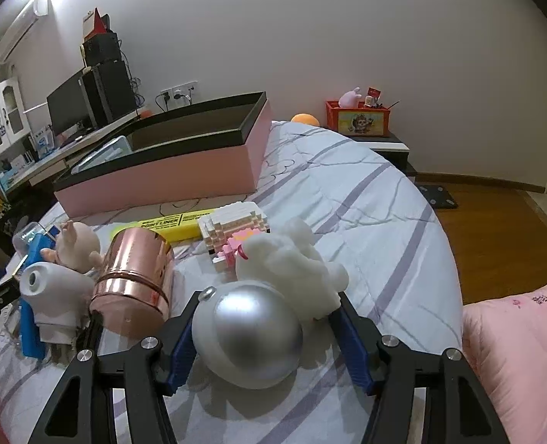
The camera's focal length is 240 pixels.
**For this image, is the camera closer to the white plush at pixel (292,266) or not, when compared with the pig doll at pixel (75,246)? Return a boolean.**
True

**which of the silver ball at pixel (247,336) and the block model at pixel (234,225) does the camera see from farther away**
The block model, it's more distant.

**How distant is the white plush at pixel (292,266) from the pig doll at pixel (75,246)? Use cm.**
roughly 14.6 centimetres

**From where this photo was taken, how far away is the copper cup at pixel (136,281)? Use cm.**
9.9 centimetres from the camera.

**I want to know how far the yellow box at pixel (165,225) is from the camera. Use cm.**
It's about 16.3 centimetres away.

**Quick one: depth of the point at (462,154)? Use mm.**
Roughly 1273 millimetres from the viewpoint.

